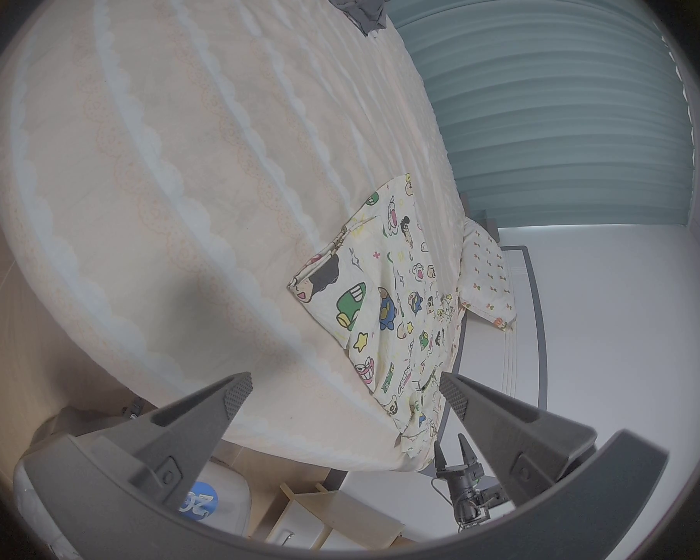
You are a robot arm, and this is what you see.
distance camera the point at column 438, row 169 -> I'd say 66.7 cm.
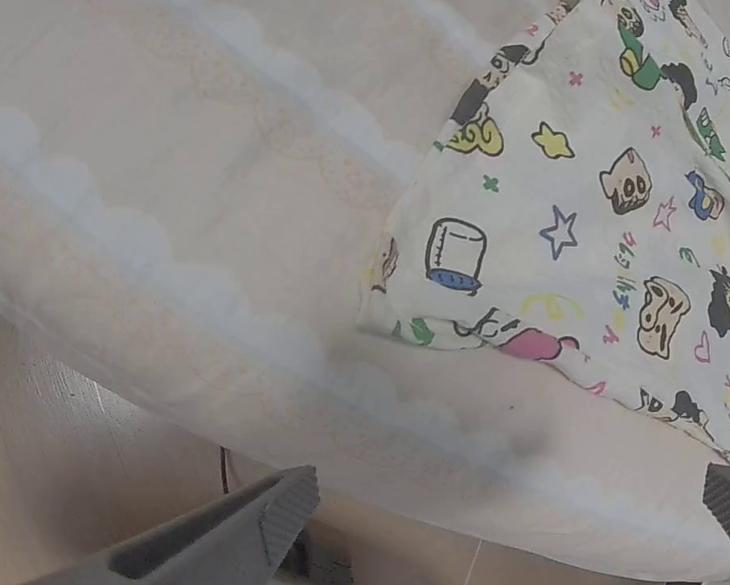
distance camera the point at column 155, row 504 -> I'd say 48.4 cm.
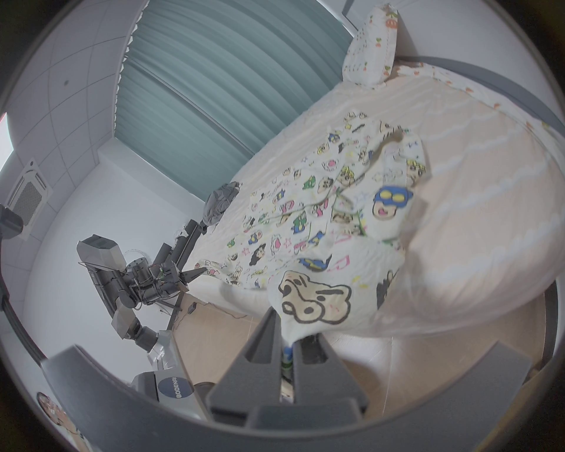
distance camera the point at column 300, row 235 -> I'd say 30.2 cm.
